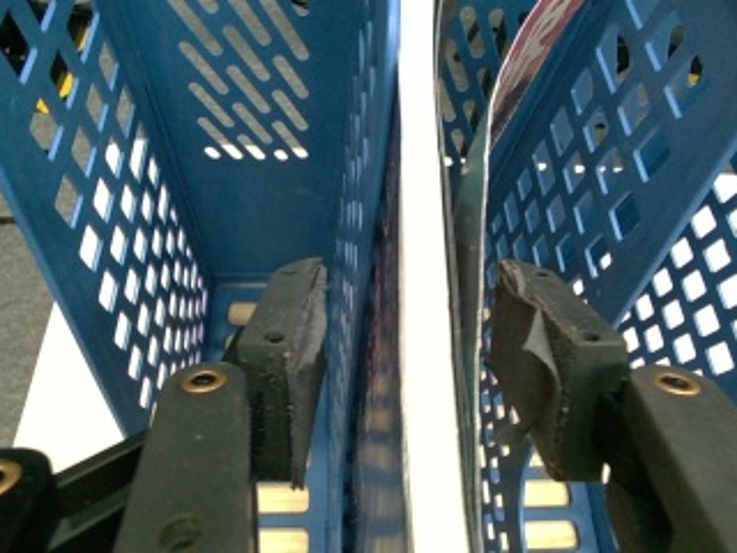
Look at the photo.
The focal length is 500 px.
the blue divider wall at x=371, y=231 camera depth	13.5 cm.
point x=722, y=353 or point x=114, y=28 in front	Point x=114, y=28.
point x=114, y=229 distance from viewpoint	17.1 cm.
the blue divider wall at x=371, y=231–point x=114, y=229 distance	9.6 cm.
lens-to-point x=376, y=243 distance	13.6 cm.
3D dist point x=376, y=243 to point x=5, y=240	118.2 cm.
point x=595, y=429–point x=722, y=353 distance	20.8 cm.
